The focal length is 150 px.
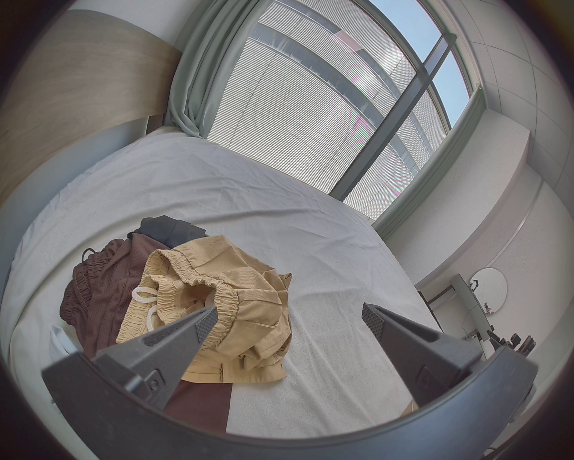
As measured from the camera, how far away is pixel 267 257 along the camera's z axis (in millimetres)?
439

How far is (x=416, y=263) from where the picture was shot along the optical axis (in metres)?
1.569

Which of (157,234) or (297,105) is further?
(297,105)

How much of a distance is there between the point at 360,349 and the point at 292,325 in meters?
0.236

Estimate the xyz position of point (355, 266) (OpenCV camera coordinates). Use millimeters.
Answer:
(319, 167, 669)

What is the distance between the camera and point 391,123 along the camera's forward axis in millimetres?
1059

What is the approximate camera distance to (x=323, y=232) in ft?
2.438

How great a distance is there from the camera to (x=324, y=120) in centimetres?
104.6

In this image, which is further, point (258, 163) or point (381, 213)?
point (381, 213)

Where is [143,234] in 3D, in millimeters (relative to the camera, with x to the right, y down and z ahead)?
(-273, 8, 231)

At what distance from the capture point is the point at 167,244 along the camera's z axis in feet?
0.817

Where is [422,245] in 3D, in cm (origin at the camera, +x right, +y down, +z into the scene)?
(172.6, 19.6, 155.0)

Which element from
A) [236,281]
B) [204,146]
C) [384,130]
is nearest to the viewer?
[236,281]

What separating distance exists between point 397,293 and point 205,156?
125.6cm

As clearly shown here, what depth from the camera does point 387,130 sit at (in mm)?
1096

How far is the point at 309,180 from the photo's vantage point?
54.90 inches

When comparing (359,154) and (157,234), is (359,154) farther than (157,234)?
Yes

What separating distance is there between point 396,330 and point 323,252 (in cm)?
56.9

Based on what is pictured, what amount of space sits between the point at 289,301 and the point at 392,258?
3.747 ft

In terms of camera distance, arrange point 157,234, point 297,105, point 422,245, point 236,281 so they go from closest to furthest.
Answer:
point 236,281, point 157,234, point 297,105, point 422,245

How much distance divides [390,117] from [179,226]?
1.747m

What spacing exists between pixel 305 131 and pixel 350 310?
121.0cm

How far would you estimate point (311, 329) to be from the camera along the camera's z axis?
339 millimetres
